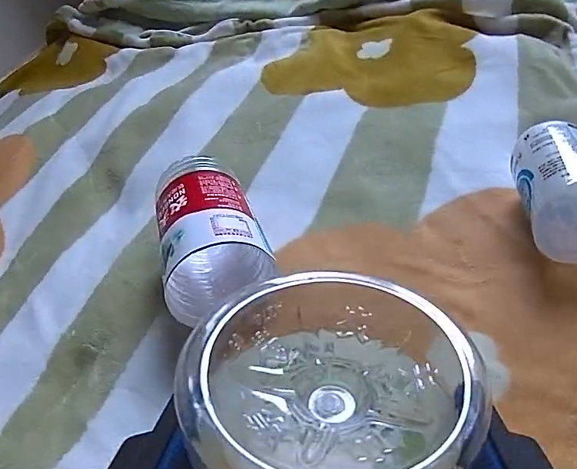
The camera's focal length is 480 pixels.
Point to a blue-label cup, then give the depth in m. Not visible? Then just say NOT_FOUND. (565, 192), 0.224 metres
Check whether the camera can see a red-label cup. yes
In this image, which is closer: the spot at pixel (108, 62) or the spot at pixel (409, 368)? the spot at pixel (409, 368)
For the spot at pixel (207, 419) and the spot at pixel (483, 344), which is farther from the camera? the spot at pixel (483, 344)
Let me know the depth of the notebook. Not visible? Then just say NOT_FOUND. NOT_FOUND
